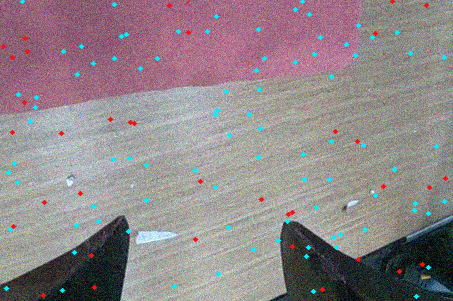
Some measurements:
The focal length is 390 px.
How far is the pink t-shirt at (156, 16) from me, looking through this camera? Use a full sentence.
The pink t-shirt at (156, 16) sits 235 millimetres from the camera.
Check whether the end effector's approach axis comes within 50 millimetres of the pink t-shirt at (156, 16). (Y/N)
Y.
